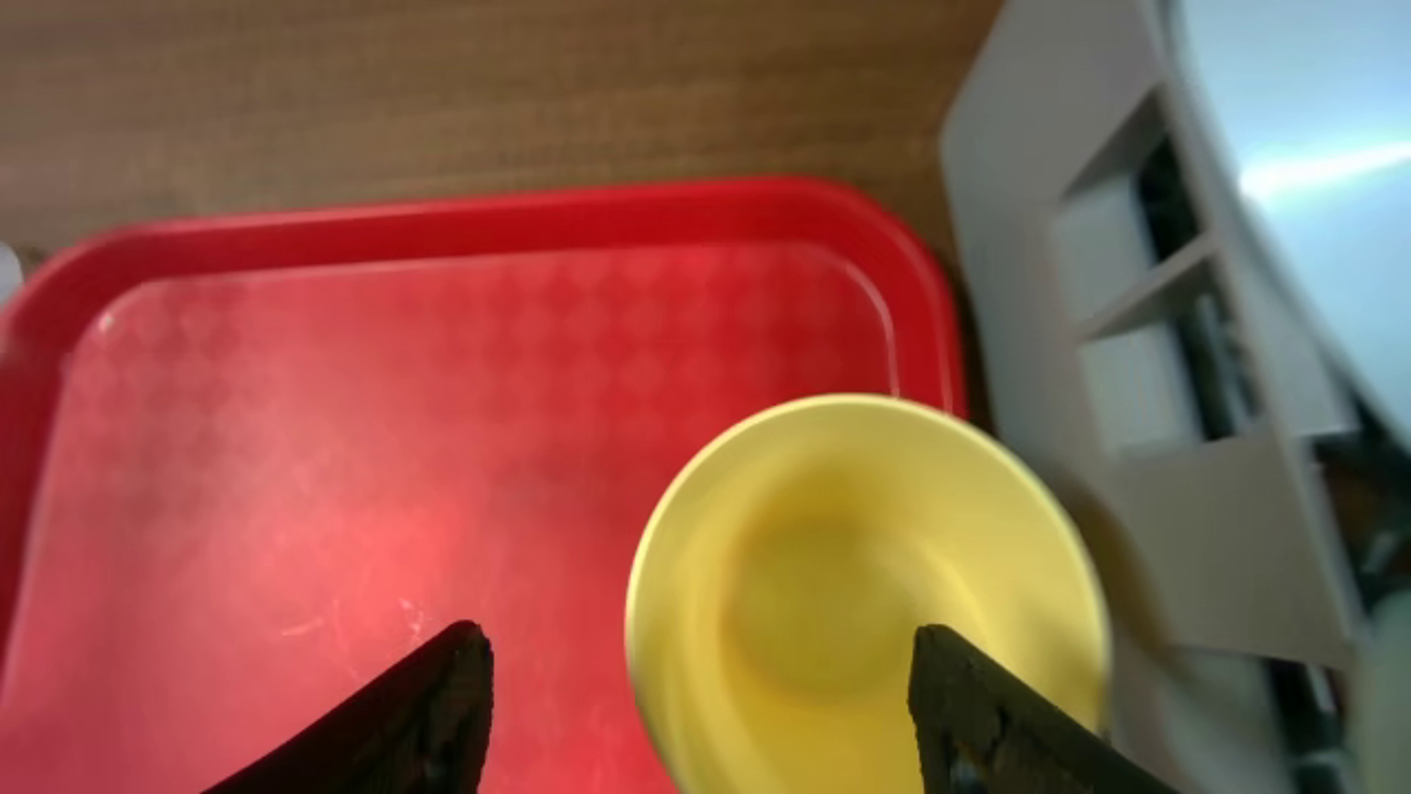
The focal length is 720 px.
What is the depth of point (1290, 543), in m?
0.107
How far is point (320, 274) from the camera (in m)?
0.234
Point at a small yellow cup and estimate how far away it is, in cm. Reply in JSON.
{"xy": [865, 594], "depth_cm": 18.7}
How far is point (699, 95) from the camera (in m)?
0.241
